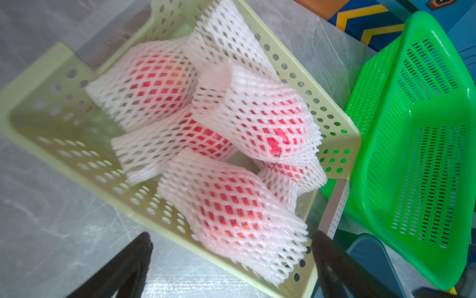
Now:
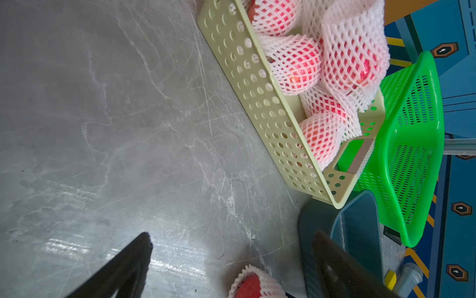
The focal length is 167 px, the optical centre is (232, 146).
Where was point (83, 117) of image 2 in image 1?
out of view
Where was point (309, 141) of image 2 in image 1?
hidden
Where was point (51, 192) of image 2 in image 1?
out of view
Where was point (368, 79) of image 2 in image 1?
[283, 153]
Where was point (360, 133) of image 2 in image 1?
[324, 180]
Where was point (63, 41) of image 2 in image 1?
out of view
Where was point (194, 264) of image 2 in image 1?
out of view
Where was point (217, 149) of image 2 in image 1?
hidden
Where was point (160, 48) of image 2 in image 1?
[43, 188]
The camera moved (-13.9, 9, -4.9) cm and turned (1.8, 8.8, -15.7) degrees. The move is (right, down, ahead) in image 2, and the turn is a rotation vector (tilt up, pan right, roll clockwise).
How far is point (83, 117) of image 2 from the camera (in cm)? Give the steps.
Match in image 1: out of view, so can't triangulate
Depth by eye ~ 15.2 cm
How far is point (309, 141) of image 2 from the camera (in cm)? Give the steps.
Match in image 1: hidden, so can't triangulate
Depth by eye ~ 22.9 cm
